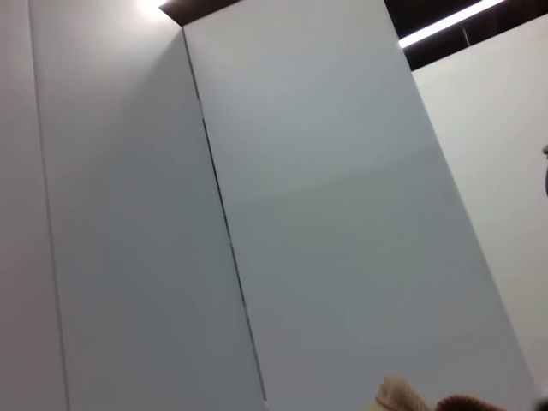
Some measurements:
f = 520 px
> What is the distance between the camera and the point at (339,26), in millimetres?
approx. 987 millimetres
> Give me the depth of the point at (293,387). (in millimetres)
approx. 864 millimetres
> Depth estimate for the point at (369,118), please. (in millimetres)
approx. 928 millimetres
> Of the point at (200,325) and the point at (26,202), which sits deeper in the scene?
the point at (200,325)
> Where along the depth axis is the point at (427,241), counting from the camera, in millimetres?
approx. 848 millimetres
